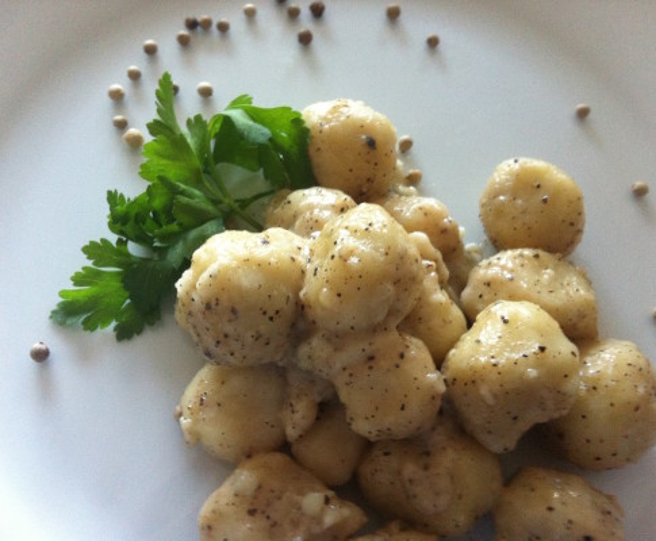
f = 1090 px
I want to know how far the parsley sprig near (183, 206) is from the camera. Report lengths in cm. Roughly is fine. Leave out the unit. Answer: 30
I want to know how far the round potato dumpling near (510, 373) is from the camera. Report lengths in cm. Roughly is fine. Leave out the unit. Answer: 26
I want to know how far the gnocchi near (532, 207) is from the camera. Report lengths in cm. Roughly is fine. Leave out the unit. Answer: 29
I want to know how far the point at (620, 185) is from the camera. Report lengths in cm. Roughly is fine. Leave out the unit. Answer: 32
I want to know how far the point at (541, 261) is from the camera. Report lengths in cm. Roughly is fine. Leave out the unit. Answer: 29
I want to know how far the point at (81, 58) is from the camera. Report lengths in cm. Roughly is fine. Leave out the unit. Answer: 34
